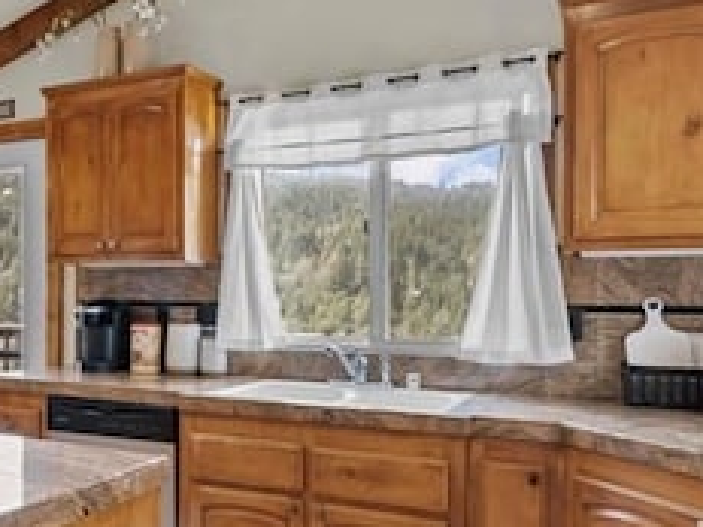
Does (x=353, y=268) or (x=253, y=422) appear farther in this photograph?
(x=353, y=268)

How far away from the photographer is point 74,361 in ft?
12.5

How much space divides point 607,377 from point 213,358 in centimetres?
153

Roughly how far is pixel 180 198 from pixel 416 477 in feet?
4.87

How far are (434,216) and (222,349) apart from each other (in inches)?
40.7

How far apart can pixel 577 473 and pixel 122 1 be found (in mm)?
2860

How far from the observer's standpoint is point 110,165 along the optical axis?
3.35 metres

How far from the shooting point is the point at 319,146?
3318 mm

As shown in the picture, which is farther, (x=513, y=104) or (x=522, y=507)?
(x=513, y=104)

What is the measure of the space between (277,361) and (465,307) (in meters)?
0.80

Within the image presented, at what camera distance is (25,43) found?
4.07m

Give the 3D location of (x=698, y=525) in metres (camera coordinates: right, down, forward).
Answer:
(0.77, 0.61, 2.03)

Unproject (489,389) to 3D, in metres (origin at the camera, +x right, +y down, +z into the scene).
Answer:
(0.47, 0.48, 3.13)

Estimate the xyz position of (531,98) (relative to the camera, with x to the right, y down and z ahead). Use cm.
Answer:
(58, -57, 302)

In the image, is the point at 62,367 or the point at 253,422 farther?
the point at 62,367

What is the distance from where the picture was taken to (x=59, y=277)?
154 inches

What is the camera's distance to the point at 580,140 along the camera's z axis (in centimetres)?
266

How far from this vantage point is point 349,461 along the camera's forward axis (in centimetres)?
258

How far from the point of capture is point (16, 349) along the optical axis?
163 inches

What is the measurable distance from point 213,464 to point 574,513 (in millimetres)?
1146

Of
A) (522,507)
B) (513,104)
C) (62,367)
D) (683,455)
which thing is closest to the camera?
(683,455)

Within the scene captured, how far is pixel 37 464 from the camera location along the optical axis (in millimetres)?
1448

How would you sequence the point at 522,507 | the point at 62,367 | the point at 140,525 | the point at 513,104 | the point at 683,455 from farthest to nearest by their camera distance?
1. the point at 62,367
2. the point at 513,104
3. the point at 522,507
4. the point at 683,455
5. the point at 140,525
